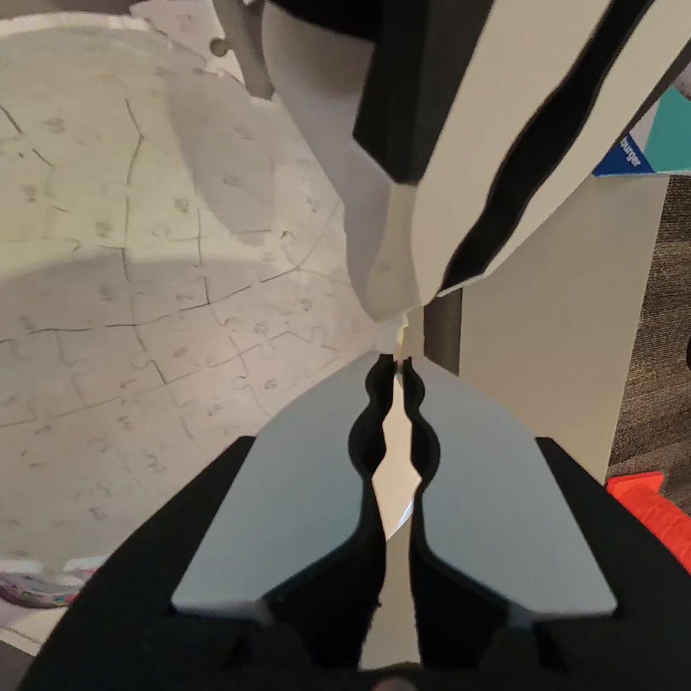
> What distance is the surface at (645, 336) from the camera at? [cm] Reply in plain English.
About 132.5 centimetres.
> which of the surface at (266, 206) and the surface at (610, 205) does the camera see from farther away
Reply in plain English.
The surface at (610, 205) lies farther out.
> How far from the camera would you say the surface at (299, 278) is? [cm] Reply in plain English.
I'd estimate 17.8 centimetres.
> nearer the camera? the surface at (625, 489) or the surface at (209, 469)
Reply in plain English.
The surface at (209, 469) is nearer.
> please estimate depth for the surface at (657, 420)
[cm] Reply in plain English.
148.1 centimetres, roughly.
